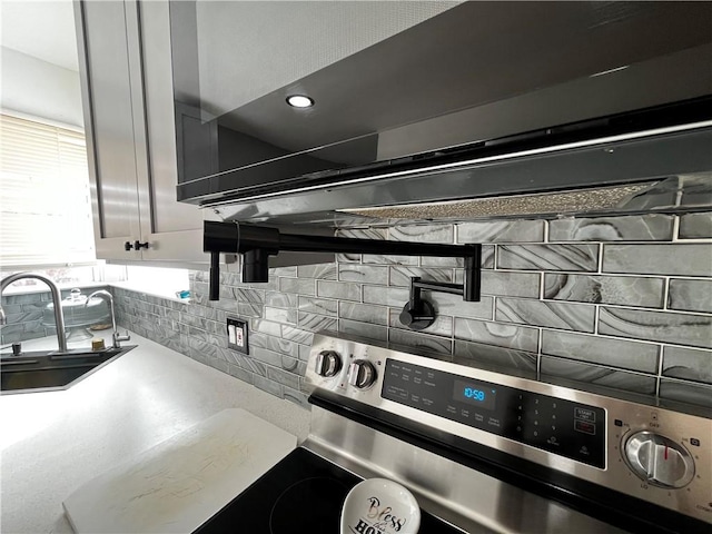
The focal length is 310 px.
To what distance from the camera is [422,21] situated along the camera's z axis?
27 cm

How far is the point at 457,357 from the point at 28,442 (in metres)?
1.23

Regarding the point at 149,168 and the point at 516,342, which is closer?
the point at 516,342

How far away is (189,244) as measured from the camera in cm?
80

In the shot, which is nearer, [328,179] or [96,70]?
[328,179]

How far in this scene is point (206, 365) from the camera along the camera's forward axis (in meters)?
1.48

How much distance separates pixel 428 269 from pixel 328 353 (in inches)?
13.9

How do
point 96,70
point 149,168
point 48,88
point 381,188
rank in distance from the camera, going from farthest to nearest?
point 48,88
point 96,70
point 149,168
point 381,188

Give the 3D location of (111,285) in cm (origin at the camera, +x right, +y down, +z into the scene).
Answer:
(-173, 13, 220)

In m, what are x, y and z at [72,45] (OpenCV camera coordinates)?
(-1.66, -1.31, 1.82)

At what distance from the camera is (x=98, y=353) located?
172 centimetres

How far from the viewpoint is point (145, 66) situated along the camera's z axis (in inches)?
33.2

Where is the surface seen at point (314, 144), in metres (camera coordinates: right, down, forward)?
(-0.05, -0.14, 0.35)

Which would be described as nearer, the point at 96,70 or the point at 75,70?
the point at 96,70

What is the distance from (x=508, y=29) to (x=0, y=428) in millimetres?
1585

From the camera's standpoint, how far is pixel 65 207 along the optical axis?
7.28 ft

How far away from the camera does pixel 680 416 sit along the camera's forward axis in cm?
45

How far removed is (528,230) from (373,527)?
0.62 m

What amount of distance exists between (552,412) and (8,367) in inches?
93.0

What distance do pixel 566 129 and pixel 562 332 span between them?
1.70 ft

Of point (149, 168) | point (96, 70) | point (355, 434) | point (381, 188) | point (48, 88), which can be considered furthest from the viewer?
point (48, 88)

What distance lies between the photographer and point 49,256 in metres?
2.16

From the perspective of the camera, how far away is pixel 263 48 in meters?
0.41
